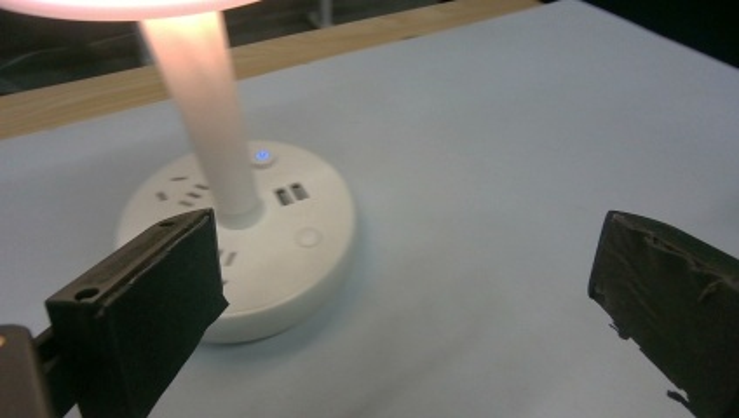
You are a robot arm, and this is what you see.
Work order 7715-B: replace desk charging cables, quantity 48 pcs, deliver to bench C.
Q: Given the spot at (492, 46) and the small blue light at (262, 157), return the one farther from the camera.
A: The spot at (492, 46)
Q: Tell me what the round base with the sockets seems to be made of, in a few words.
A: White plastic
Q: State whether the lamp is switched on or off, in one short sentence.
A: The lamp is switched on.
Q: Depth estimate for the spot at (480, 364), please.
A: 17.8 centimeters
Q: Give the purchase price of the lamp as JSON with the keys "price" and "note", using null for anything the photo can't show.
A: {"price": null, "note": "The price can't be told from the photo."}
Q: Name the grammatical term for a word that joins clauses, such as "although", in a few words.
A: A conjunction
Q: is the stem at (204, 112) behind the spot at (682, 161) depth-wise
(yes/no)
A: No
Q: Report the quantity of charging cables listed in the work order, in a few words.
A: 48 pcs
